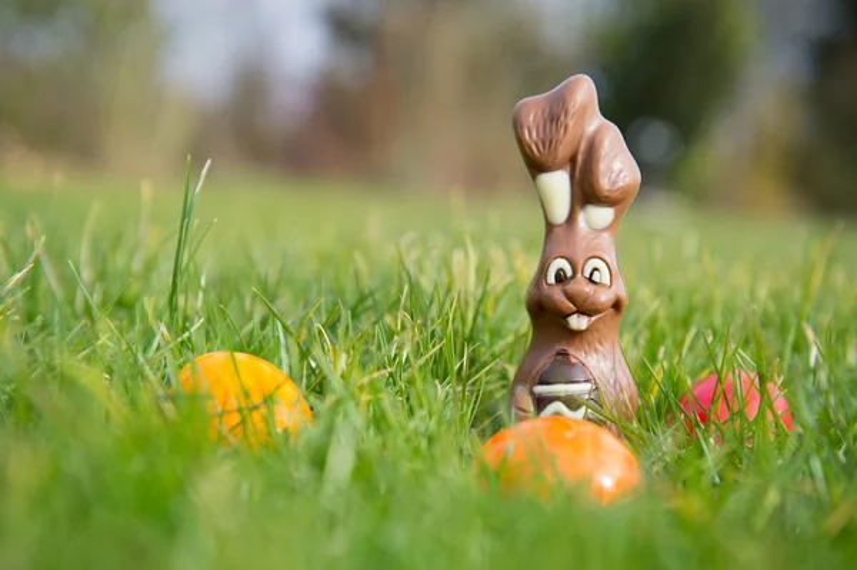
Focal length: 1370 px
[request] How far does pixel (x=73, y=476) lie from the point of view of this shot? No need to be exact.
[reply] about 48 cm
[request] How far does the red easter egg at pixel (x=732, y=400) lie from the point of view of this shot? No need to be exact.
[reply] about 59 cm
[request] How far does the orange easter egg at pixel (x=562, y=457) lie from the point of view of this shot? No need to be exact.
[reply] about 52 cm
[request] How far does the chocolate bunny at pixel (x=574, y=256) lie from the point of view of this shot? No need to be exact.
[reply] about 60 cm
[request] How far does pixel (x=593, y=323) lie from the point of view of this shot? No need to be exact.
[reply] about 60 cm
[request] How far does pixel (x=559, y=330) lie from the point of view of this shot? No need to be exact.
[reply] about 60 cm
